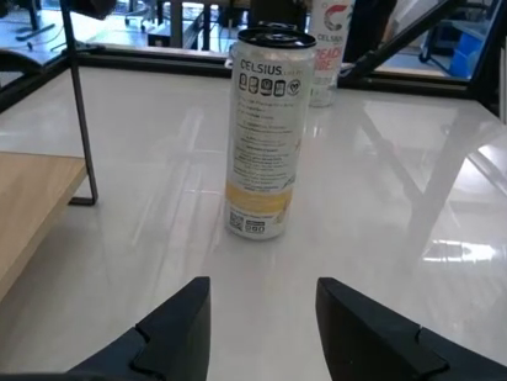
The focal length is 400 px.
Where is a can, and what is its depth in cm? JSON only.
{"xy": [271, 51], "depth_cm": 24.9}
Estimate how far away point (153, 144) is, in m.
0.482
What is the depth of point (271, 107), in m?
0.268
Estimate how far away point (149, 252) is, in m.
0.325
